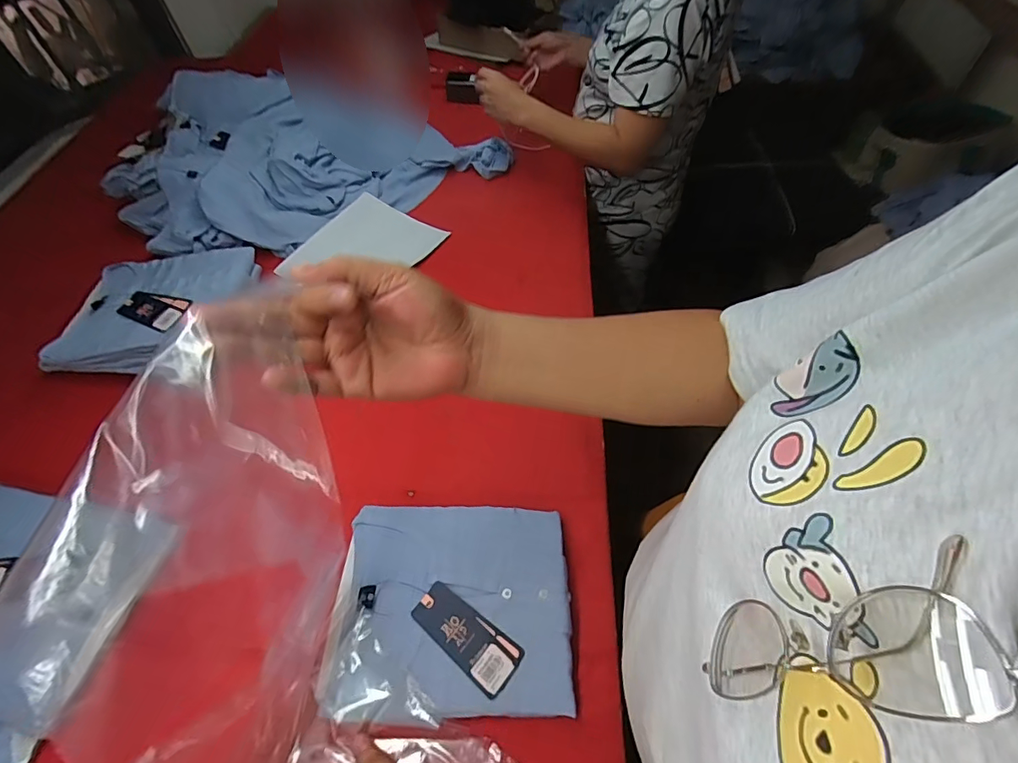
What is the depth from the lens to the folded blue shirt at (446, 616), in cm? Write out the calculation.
Opposite edges: (331, 617), (571, 617)
Actual size across the view ≈ 26.5 cm
Size in the image = 571 − 331 = 240 px
Focal length ≈ 470 px
Distance from the camera = focal length × actual size / size in the image = 470 × 26.5 / 240 = 51.9 cm
